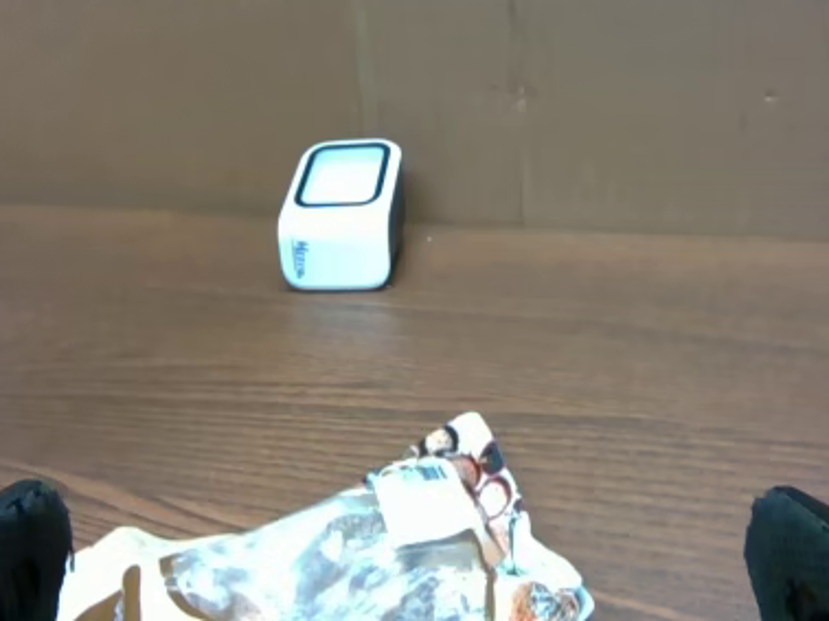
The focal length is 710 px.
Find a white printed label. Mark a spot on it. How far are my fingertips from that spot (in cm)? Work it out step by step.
Where the fingertips would meet: pixel (411, 519), depth ≈ 9.5 cm
White printed label: pixel (426, 501), depth ≈ 30.9 cm
Forward = object depth - fingertip depth = 30.9 - 9.5 = 21.4 cm
Right of the fingertips ≈ 0.6 cm
Down from the fingertips ≈ 7.1 cm
Distance = √(forward² + right² + down²) = √(21.4² + 0.6² + 7.1²) = 22.6 cm
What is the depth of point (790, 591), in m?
0.09
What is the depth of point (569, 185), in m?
0.62
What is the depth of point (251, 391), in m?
0.45
